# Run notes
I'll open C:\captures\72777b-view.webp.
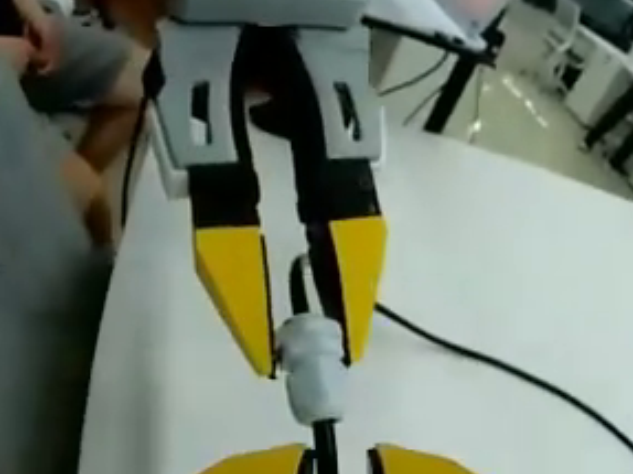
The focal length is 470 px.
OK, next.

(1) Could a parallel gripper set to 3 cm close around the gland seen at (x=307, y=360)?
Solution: Yep.
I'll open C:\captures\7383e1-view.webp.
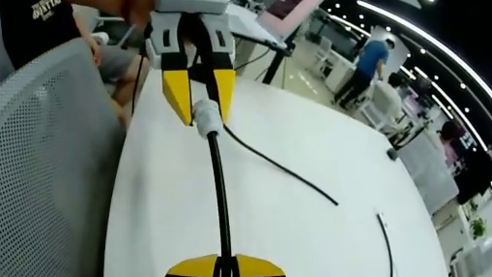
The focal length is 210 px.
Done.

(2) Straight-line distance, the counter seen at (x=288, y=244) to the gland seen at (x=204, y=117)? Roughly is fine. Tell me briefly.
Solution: Roughly 24 cm.
